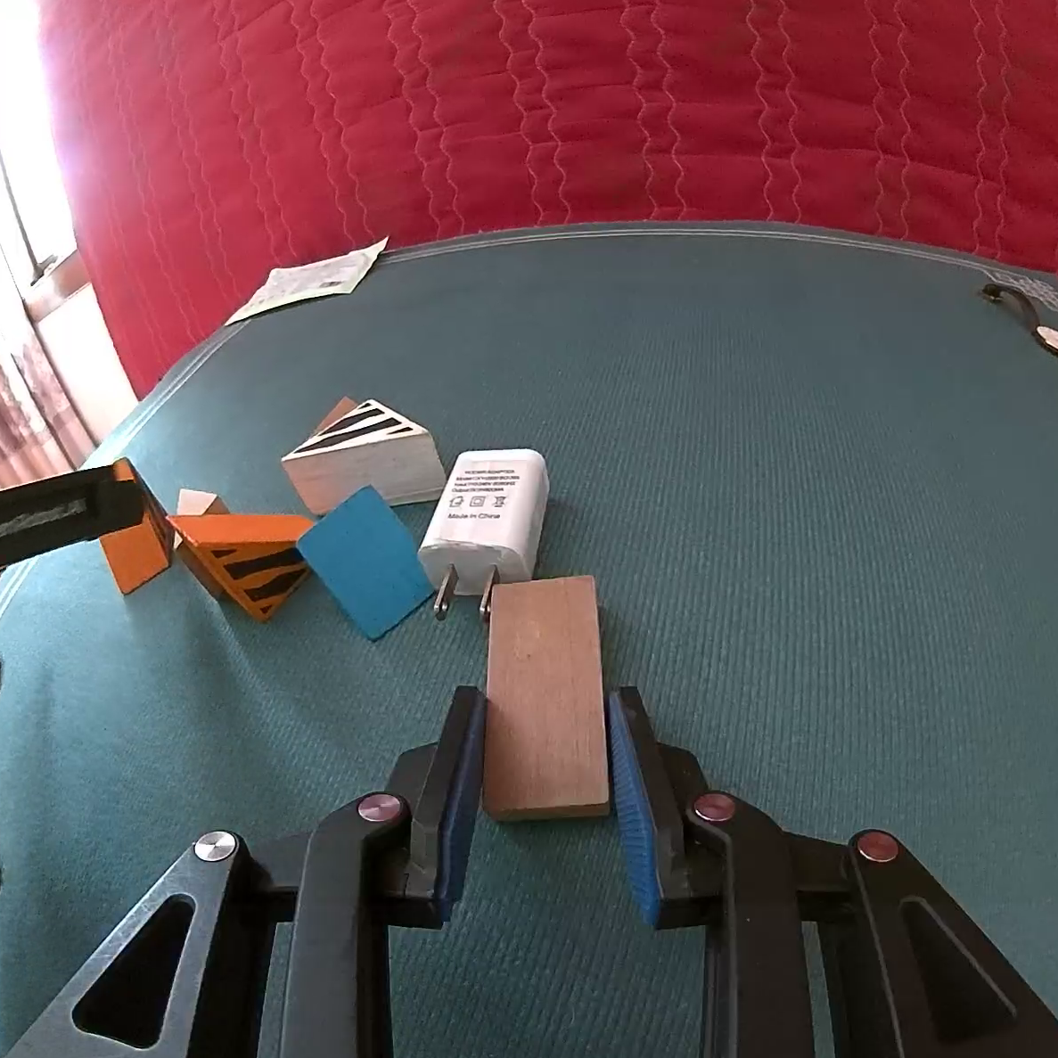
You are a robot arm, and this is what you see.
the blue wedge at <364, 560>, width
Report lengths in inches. 1.2 inches.
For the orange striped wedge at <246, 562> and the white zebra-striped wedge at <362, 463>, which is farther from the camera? The white zebra-striped wedge.
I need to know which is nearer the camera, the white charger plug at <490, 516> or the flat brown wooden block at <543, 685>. The flat brown wooden block.
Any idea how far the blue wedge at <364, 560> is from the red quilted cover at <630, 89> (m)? 0.426 meters.
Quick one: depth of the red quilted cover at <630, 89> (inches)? 12.5 inches.
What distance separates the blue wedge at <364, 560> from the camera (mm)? 158 millimeters.
